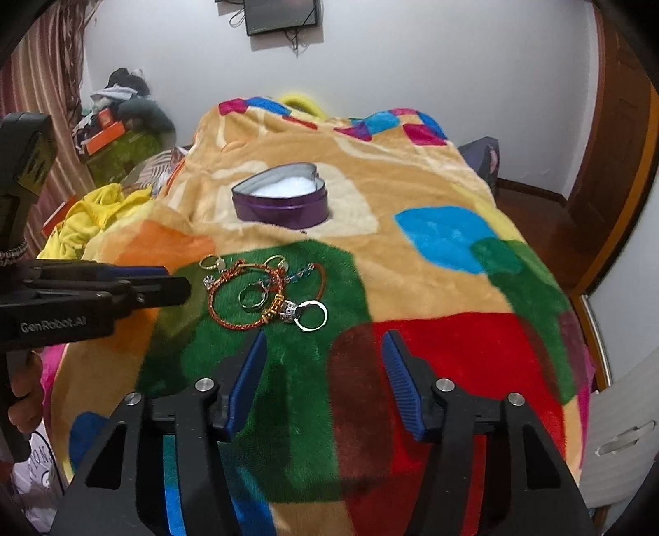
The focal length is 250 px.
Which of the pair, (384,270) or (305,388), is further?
(384,270)

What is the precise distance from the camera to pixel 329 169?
318mm

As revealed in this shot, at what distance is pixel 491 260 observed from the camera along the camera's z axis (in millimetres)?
184

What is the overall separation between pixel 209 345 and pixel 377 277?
0.391ft

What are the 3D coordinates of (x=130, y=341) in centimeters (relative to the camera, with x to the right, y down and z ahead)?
(-13.1, 4.7, 13.5)

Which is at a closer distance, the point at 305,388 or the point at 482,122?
the point at 305,388

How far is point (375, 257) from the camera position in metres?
0.190

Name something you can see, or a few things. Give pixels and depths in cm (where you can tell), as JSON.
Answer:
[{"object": "blanket", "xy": [432, 268], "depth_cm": 17.6}, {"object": "silver ring", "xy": [312, 316]}, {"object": "screen", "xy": [283, 14]}]

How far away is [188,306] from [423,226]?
21.3 cm

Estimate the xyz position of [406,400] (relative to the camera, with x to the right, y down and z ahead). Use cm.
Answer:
(2.9, 4.4, 7.7)

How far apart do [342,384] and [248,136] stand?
62.7 cm

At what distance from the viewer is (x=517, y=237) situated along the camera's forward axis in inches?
8.71

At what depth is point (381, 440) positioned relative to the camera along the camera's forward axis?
0.101m

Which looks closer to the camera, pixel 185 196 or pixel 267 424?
pixel 267 424

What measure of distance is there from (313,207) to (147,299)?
16.1cm

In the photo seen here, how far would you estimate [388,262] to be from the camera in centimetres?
18.4

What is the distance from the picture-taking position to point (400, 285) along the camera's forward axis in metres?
0.161

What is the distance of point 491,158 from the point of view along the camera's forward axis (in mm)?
1047
